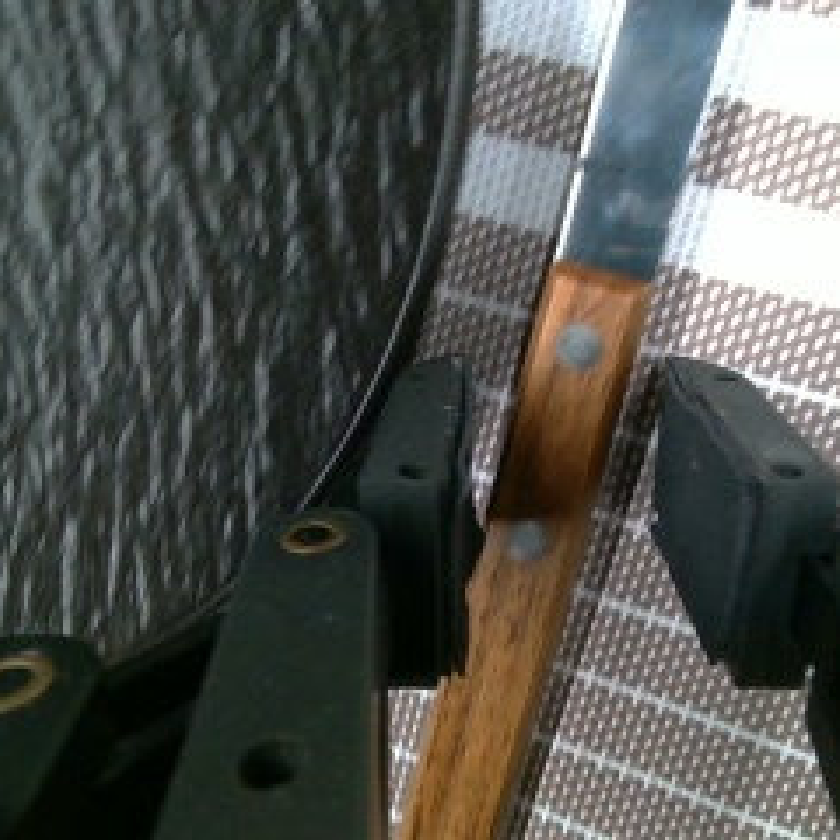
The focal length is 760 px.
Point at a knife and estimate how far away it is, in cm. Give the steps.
Position in the image: (656, 71)
Edges: (517, 406), (612, 432)
Size in the image = √((612 − 517)² + (432 − 406)²) = 98 px
Actual size ≈ 1.2 cm
Distance = focal length × actual size / size in the image = 760 × 1.2 / 98 = 9.3 cm
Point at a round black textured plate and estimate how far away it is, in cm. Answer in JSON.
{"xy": [113, 194], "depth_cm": 11.5}
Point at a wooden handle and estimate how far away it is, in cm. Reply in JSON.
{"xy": [568, 404], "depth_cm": 9.0}
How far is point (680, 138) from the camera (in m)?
0.094
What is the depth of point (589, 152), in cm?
9.7
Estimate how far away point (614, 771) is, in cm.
12.0
